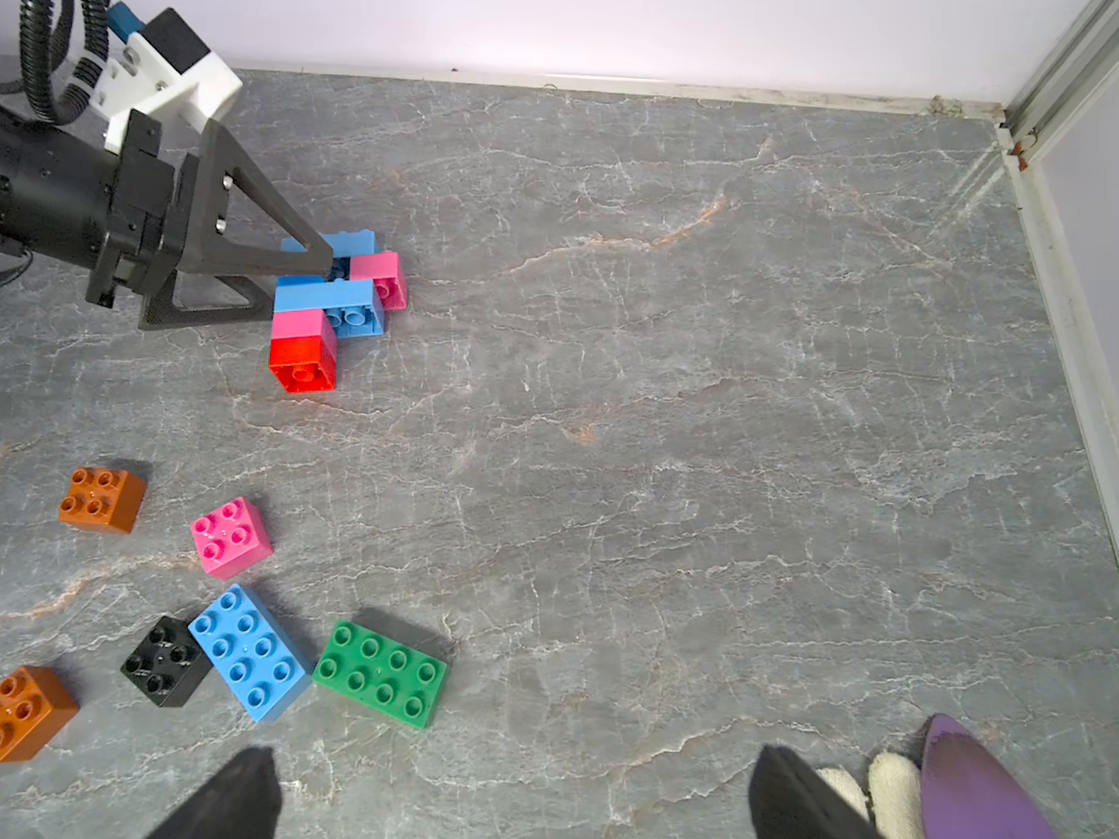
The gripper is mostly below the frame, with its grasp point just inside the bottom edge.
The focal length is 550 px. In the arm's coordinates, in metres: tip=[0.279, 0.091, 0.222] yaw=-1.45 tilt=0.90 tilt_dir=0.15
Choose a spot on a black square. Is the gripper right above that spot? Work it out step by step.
Black square: pixel (169, 663)
Where the gripper would land: (524, 758)
Error right in the picture ≈ -0.187 m
Error up in the picture ≈ 0.039 m
Picture right, in the arm's axes = (cos(yaw), sin(yaw)) = (cos(-1.45), sin(-1.45)) = (0.121, -0.993)
Picture up, in the arm's axes = (-sin(yaw), cos(yaw)) = (0.993, 0.121)
Move = error right × picture right + error up × picture up = -0.187 × (0.121, -0.993) + 0.039 × (0.993, 0.121) = (0.016, 0.190) m
Target = tip + move = (0.279, 0.091) + (0.016, 0.190) = (0.295, 0.281) m
Distance to move = √(0.016² + 0.190²) = 0.191 m
Lined up (within 0.02 m)? 0.191 ≥ 0.02, so no
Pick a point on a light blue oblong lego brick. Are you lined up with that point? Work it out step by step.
Light blue oblong lego brick: pixel (349, 243)
Where the gripper would land: (524, 758)
Error right in the picture ≈ -0.121 m
Error up in the picture ≈ 0.296 m
Picture right, in the arm's axes = (cos(yaw), sin(yaw)) = (cos(-1.45), sin(-1.45)) = (0.121, -0.993)
Picture up, in the arm's axes = (-sin(yaw), cos(yaw)) = (0.993, 0.121)
Move = error right × picture right + error up × picture up = -0.121 × (0.121, -0.993) + 0.296 × (0.993, 0.121) = (0.279, 0.156) m
Target = tip + move = (0.279, 0.091) + (0.279, 0.156) = (0.558, 0.247) m
Distance to move = √(0.279² + 0.156²) = 0.320 m
Lined up (within 0.02 m)? 0.320 ≥ 0.02, so no
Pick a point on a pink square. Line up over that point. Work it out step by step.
Pink square: pixel (229, 533)
Where the gripper would land: (524, 758)
Error right in the picture ≈ -0.167 m
Error up in the picture ≈ 0.104 m
Picture right, in the arm's axes = (cos(yaw), sin(yaw)) = (cos(-1.45), sin(-1.45)) = (0.121, -0.993)
Picture up, in the arm's axes = (-sin(yaw), cos(yaw)) = (0.993, 0.121)
Move = error right × picture right + error up × picture up = -0.167 × (0.121, -0.993) + 0.104 × (0.993, 0.121) = (0.083, 0.178) m
Target = tip + move = (0.279, 0.091) + (0.083, 0.178) = (0.362, 0.269) m
Distance to move = √(0.083² + 0.178²) = 0.196 m
Lined up to begin with (within 0.02 m)? 0.196 ≥ 0.02, so no
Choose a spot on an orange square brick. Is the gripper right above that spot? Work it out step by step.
Orange square brick: pixel (26, 711)
Where the gripper would land: (524, 758)
Error right in the picture ≈ -0.254 m
Error up in the picture ≈ 0.016 m
Picture right, in the arm's axes = (cos(yaw), sin(yaw)) = (cos(-1.45), sin(-1.45)) = (0.121, -0.993)
Picture up, in the arm's axes = (-sin(yaw), cos(yaw)) = (0.993, 0.121)
Move = error right × picture right + error up × picture up = -0.254 × (0.121, -0.993) + 0.016 × (0.993, 0.121) = (-0.015, 0.254) m
Target = tip + move = (0.279, 0.091) + (-0.015, 0.254) = (0.264, 0.345) m
Distance to move = √((-0.015)² + 0.254²) = 0.254 m
Lined up (within 0.02 m)? 0.254 ≥ 0.02, so no
